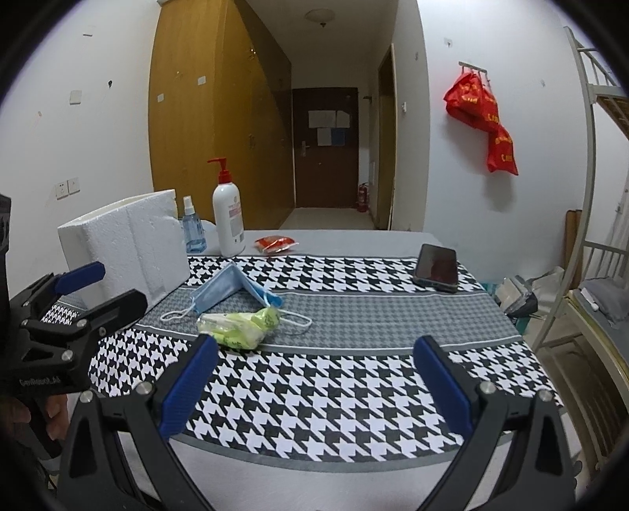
(1) Which of these two is further from the camera: the blue spray bottle at (x=193, y=232), the black phone at (x=437, y=267)?
Solution: Probably the blue spray bottle.
(2) how far away is the surface at (x=166, y=87) from the green tissue pack at (x=240, y=328)
Solution: Approximately 1.836 m.
(3) depth check: the white foam box at (x=125, y=244) vs the surface at (x=287, y=93), which is farther
Solution: Looks like the surface at (x=287, y=93).
(4) Which is the closer of the two, the red packet at (x=275, y=243) or the green tissue pack at (x=240, y=328)?
Solution: Pretty sure it's the green tissue pack.
(5) What is the distance between the camera and the white pump bottle at (x=228, y=220)?
Solution: The depth is 0.434 m.
(6) distance the white foam box at (x=125, y=244) and the blue face mask at (x=218, y=287)
Solution: I'd say 0.149 m.
